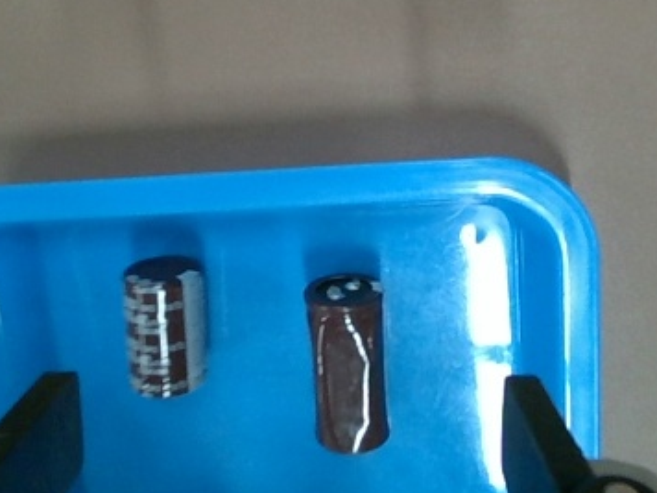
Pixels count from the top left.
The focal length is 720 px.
[request] To bring the electrolytic capacitor @ (165, 287) horizontally closer to the brown capacitor @ (344, 305), is moving it leftward in the image the wrong way?
[reply] yes
[request] An arrow drawn on the photo from the electrolytic capacitor @ (165, 287) to the brown capacitor @ (344, 305) points which way horizontally, left or right?
[reply] right
